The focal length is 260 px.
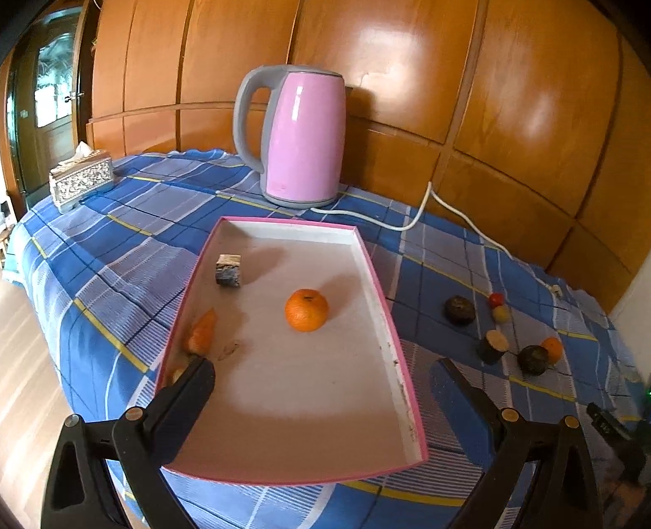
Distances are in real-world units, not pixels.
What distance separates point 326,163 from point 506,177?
39.2 cm

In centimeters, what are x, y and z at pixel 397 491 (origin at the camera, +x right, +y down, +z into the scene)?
(5.5, 16.5, 12.8)

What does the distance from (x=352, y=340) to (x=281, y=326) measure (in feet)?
0.222

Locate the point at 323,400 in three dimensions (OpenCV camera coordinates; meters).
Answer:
(-0.001, 0.106, 0.181)

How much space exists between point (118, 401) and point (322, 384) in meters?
0.186

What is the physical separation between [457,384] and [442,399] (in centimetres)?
1.1

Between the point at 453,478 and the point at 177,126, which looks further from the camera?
the point at 177,126

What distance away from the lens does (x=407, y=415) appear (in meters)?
0.161

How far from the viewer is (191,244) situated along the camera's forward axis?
0.313m

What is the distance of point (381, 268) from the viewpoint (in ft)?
1.099

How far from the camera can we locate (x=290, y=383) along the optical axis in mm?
188

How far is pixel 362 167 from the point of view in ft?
1.798

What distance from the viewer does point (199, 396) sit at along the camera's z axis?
0.080 m

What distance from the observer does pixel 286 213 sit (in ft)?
1.345

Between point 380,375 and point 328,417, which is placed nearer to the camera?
point 328,417

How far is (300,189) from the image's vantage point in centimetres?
41.1

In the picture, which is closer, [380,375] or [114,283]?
[380,375]

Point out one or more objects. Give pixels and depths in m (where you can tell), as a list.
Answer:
- pink-edged tray (302, 389): 0.186 m
- orange (306, 310): 0.213 m
- pink kettle (303, 137): 0.364 m
- table (93, 259)
- small dark block (228, 270): 0.242 m
